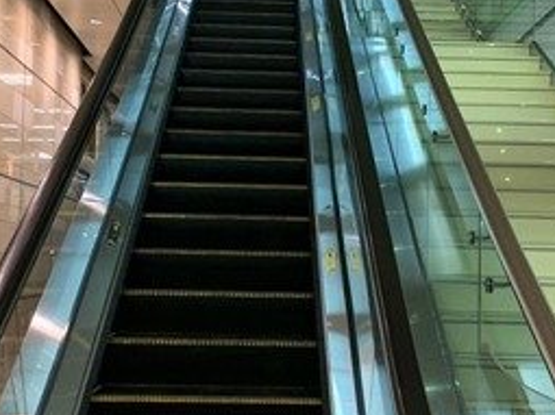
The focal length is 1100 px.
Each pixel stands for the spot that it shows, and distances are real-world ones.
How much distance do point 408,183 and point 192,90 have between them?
2.66 m

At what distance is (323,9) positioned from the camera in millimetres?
7871

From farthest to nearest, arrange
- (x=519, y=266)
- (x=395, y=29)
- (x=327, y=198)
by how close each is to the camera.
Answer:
(x=395, y=29)
(x=327, y=198)
(x=519, y=266)

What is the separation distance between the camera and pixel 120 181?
5.32 m

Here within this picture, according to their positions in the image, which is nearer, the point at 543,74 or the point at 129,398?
the point at 129,398

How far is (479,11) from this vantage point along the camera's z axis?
9227 mm

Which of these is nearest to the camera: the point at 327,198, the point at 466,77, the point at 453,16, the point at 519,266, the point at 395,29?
the point at 519,266

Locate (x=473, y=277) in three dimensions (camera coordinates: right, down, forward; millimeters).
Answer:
(617, 219, 3470)

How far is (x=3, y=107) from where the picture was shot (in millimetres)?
9663

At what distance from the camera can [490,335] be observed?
3117 mm

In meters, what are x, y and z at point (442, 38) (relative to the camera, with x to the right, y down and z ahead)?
(1.36, -1.40, 9.00)

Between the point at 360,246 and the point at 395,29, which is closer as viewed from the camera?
the point at 360,246

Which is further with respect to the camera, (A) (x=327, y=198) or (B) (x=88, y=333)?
(A) (x=327, y=198)

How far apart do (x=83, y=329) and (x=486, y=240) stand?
171cm

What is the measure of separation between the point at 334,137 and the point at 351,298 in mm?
1576

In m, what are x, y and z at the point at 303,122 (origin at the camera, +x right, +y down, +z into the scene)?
(0.16, -0.52, 6.65)

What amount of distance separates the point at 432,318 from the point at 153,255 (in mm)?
1787

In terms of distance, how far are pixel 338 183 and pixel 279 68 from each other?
7.87 ft

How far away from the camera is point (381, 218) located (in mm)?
3752

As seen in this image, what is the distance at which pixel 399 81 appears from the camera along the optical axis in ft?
19.2

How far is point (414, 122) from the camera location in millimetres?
4930

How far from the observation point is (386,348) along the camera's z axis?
2976mm

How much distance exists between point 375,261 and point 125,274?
1.79 metres
